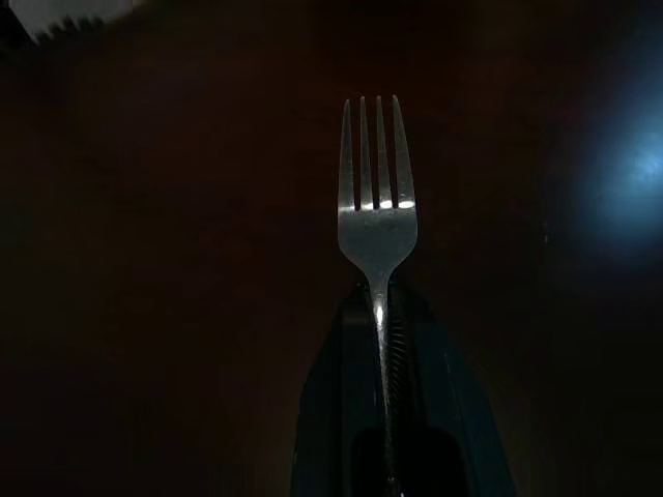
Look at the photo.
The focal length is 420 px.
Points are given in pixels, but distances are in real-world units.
Operator: How far is the point at column 380, row 143 to the point at column 488, row 419?
Robot: Approx. 3.6 inches.
Operator: The point at column 359, row 373 to the point at column 365, row 201, how far?
Robot: Approx. 2.4 inches.
Operator: Depth to the point at column 380, row 143, please.
Robot: Approx. 5.4 inches.
